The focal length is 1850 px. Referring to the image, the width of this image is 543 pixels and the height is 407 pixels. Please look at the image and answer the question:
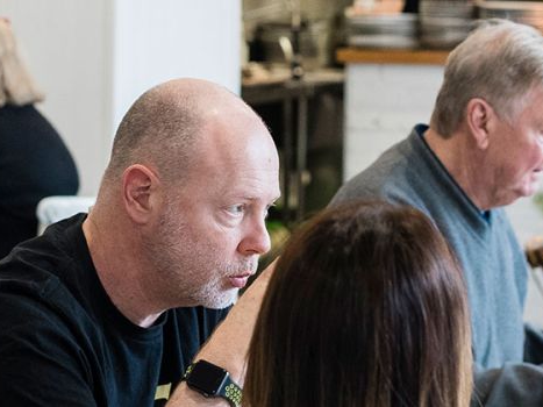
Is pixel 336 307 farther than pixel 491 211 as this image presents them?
No

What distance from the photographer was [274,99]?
811 cm

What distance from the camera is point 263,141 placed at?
2002 mm

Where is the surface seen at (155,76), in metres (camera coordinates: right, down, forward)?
(-0.38, -0.41, 5.98)

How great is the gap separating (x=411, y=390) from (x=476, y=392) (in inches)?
32.2

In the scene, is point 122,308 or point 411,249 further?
point 122,308

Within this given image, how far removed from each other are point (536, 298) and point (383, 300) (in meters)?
4.89

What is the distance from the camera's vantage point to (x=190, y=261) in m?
1.98

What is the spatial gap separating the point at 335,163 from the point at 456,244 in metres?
6.12

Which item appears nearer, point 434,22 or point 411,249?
point 411,249

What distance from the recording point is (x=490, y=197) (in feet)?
9.67

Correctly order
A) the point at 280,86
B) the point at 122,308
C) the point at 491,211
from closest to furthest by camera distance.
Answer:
the point at 122,308 < the point at 491,211 < the point at 280,86

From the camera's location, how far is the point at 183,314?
7.03ft

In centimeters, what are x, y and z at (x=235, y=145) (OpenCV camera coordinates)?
(-4, -6, 198)

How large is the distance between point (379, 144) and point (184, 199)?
446cm

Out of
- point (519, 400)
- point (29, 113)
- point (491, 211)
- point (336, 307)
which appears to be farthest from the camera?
point (29, 113)

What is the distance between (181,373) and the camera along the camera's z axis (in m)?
2.14

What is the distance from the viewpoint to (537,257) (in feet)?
12.5

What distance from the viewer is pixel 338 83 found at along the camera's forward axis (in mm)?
8873

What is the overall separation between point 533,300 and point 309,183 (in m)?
2.77

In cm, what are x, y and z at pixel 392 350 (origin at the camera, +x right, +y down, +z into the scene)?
(10, 13, 158)

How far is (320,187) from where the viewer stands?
890 cm

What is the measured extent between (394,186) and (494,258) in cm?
26
